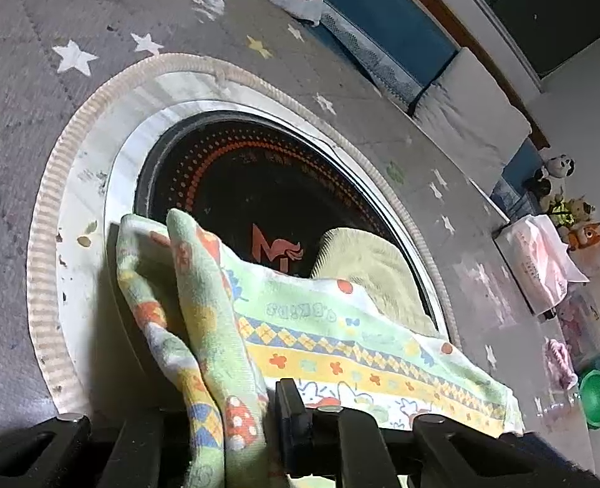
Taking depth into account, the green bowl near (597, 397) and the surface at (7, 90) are 219 cm apart.
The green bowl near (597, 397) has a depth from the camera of 165 cm.
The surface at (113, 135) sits 20 cm from the camera.
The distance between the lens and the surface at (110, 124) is 20 cm.
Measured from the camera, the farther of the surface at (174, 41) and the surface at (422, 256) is the surface at (422, 256).
